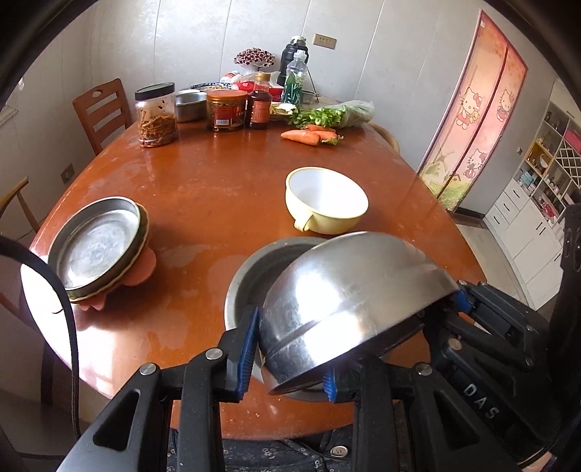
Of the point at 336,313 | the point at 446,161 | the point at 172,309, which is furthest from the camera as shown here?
the point at 446,161

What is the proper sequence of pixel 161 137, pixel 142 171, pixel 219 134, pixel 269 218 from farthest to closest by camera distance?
pixel 219 134 > pixel 161 137 > pixel 142 171 > pixel 269 218

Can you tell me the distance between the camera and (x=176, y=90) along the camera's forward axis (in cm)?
87.2

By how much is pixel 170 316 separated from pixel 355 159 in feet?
1.591

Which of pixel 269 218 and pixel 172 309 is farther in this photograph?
pixel 269 218

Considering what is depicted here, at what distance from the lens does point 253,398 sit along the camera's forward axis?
159 mm

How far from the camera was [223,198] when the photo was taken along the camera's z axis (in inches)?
12.10

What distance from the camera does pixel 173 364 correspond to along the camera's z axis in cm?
16.2

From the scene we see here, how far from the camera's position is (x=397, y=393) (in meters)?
0.062

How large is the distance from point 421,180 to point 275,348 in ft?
1.984

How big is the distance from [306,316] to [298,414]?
0.452ft

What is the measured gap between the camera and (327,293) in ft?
0.254

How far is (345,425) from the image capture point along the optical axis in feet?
0.493

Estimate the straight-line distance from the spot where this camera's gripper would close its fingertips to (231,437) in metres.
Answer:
0.124

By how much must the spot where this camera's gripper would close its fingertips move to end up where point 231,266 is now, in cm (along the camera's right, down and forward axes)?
(-6.2, -2.1, 10.8)

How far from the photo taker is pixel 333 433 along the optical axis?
23.5 cm

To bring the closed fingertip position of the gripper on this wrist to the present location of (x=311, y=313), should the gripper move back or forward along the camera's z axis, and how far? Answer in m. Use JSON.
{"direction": "back", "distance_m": 0.054}

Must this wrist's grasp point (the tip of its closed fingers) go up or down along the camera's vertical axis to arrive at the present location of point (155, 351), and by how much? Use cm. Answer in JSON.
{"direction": "down", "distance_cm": 5.5}

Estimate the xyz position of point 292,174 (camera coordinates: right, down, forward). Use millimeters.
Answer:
(5, -107, 289)

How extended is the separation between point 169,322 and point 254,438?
0.431 ft

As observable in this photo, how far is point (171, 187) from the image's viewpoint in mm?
308

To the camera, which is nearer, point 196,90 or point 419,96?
point 196,90

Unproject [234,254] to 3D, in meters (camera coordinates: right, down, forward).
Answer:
(-0.061, 0.001, 0.249)

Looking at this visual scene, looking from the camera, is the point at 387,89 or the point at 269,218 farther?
the point at 387,89

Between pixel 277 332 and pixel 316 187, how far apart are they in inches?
10.76

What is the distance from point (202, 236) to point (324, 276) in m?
0.213

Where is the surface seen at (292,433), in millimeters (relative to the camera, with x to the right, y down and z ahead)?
(3, 149, 142)
